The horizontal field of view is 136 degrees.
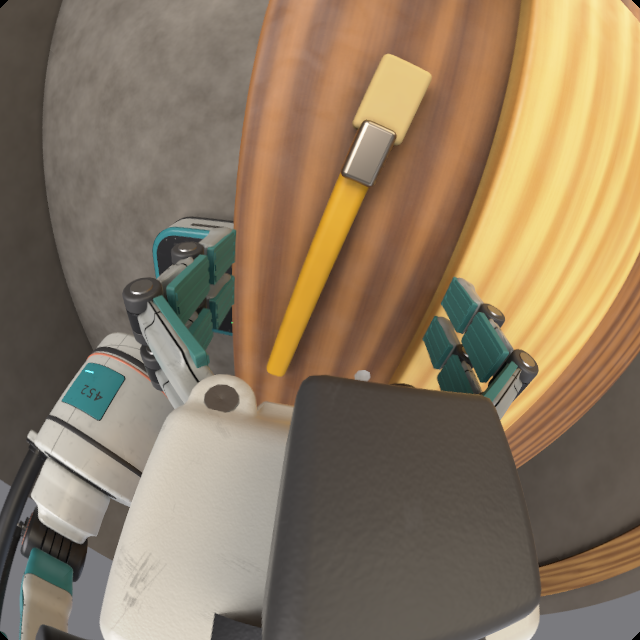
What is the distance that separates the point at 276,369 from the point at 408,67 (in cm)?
33.6

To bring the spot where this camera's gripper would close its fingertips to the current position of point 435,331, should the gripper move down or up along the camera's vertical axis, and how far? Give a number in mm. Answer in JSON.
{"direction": "down", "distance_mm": 25}

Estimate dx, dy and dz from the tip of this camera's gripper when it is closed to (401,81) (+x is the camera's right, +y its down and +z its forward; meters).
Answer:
(0.047, -0.153, -0.016)

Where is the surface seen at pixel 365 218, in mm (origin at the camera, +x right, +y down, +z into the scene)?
(41, -91, 228)

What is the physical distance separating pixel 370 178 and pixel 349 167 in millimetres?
18

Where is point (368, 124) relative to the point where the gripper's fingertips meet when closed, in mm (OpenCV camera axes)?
(23, -120, 4)

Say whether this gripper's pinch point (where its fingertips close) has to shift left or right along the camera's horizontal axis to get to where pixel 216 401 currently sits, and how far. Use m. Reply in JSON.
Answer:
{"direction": "left", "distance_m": 0.033}

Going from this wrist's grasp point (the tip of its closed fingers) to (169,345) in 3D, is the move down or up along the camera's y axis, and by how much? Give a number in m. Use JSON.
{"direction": "down", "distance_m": 0.025}

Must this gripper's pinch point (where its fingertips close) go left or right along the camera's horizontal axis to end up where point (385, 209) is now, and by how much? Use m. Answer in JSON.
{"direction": "right", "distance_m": 0.047}

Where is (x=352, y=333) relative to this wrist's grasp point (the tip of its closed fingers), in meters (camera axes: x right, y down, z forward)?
(0.026, 0.033, 0.161)

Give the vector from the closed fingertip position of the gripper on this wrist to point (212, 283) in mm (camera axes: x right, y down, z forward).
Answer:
(-62, 1, -29)

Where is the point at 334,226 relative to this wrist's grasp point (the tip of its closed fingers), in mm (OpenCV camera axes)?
(1, -60, 67)

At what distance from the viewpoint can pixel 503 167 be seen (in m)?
0.16

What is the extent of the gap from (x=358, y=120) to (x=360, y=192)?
2.31 inches

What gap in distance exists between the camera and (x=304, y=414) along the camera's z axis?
29mm

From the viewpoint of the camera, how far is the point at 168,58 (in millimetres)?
562

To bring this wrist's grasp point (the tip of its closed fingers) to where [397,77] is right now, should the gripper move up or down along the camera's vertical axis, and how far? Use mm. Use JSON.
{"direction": "up", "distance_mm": 155}

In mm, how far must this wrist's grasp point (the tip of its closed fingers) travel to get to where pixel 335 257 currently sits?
95

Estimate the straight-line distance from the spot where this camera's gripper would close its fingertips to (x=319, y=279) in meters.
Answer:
0.10

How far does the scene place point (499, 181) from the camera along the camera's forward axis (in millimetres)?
165
